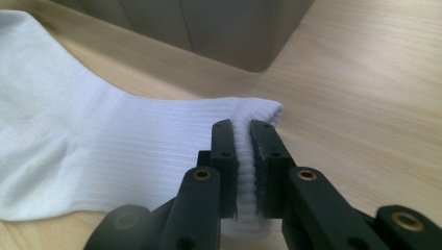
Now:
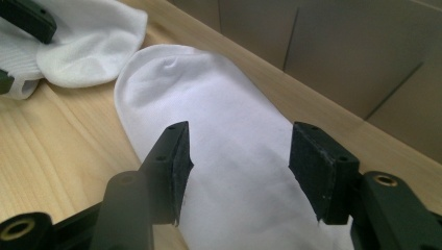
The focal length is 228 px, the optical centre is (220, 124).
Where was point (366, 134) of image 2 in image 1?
[195, 63]
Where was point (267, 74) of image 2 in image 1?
[125, 38]
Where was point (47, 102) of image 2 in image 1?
out of view
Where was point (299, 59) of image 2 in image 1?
[136, 17]
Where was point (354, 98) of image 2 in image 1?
[177, 36]
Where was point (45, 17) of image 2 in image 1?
moved
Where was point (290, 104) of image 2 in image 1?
[140, 55]
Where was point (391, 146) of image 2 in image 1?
[213, 66]
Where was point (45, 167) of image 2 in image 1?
out of view
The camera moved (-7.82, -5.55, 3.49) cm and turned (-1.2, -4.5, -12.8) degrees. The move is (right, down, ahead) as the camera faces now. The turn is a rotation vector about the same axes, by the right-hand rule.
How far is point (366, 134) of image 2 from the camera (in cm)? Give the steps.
In image 1: (195, 63)
Lens distortion: small
Corrected for the turn = (195, 63) rotated by (1.2, 4.5, 12.8) degrees = (227, 56)
Disparity in x = 227 - 366 = -139 px
Pixels from centre = 227 - 220 = 7 px
Depth = (focal length * move right - pixels from centre * move ahead) / disparity = (228 * (-7.82) - 7 * 3.49) / (-139) = (-1782.96 - 24.43) / (-139) = -1807.39 / (-139) = 13.0 cm
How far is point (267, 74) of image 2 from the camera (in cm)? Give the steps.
In image 1: (125, 38)
Lens distortion: small
Corrected for the turn = (125, 38) rotated by (1.2, 4.5, 12.8) degrees = (166, 18)
Disparity in x = 166 - 267 = -101 px
Pixels from centre = 166 - 220 = -54 px
Depth = (focal length * move right - pixels from centre * move ahead) / disparity = (228 * (-7.82) - (-54) * 3.49) / (-101) = (-1782.96 - (-188.46)) / (-101) = -1594.5 / (-101) = 15.8 cm
